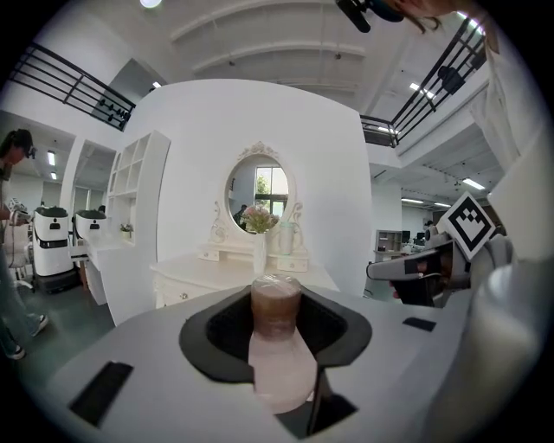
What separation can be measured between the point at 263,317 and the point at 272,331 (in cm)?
1.7

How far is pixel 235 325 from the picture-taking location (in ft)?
0.210

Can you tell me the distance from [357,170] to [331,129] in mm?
389

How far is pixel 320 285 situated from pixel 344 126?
1.150 meters

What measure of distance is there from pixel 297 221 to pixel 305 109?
0.949 meters

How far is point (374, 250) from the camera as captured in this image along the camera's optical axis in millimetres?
3127

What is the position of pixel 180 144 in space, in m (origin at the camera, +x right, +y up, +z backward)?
(-0.975, 0.789, -1.048)

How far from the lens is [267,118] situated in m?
0.912

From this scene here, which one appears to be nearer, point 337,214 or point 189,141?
point 337,214

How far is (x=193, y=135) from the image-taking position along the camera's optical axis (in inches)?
40.34

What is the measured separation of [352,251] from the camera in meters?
0.809

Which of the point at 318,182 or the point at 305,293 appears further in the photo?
the point at 318,182

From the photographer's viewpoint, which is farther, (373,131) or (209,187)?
(373,131)

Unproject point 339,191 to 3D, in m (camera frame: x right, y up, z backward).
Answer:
(0.438, 0.208, -0.833)

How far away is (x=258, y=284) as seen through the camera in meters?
0.087

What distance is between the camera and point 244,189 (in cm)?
92.9

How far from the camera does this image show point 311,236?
2.770ft
